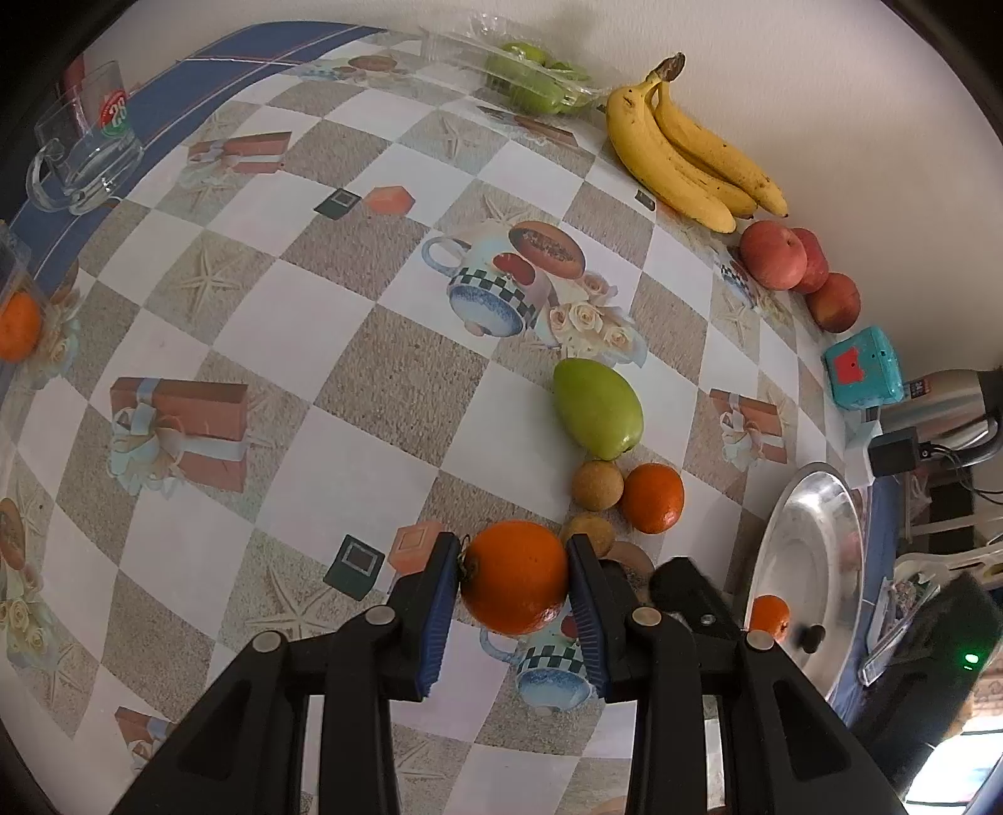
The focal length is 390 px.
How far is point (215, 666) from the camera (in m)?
0.116
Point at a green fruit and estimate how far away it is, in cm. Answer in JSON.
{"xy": [597, 403], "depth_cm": 17.1}
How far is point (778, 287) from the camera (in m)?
0.290
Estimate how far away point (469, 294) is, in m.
0.196
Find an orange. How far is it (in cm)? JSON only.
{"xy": [513, 570], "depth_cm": 10.2}
